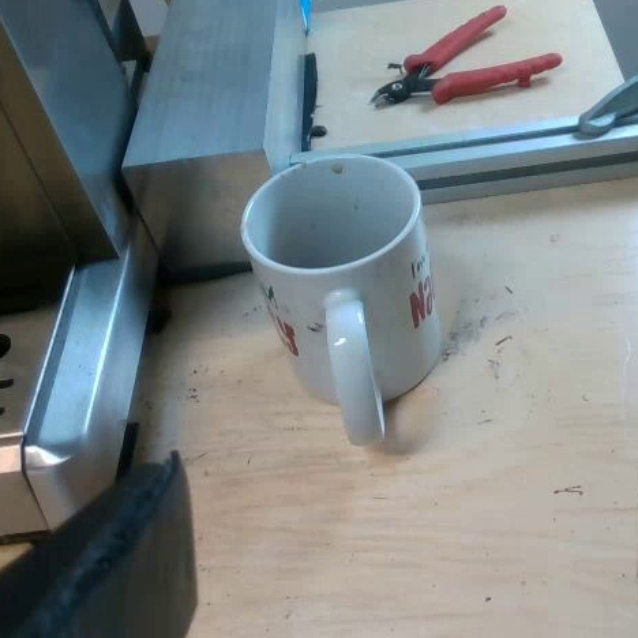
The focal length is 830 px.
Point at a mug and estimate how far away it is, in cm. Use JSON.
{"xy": [368, 325], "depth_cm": 37.3}
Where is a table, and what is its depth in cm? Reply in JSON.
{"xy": [573, 379], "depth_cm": 41.0}
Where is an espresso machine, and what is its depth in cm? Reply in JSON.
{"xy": [75, 379], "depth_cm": 38.3}
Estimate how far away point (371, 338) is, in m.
0.380
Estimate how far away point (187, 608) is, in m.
0.105
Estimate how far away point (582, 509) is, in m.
0.361
